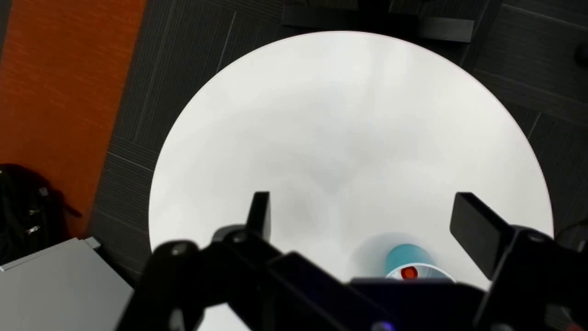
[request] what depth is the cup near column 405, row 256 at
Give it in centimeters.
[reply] 44.0 cm.
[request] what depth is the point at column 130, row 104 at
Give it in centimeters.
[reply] 133.6 cm.
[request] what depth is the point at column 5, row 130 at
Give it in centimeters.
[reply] 145.3 cm.
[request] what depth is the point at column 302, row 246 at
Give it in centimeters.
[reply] 51.8 cm.
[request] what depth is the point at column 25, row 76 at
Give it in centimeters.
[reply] 141.2 cm.
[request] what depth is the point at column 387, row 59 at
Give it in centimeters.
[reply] 46.7 cm.
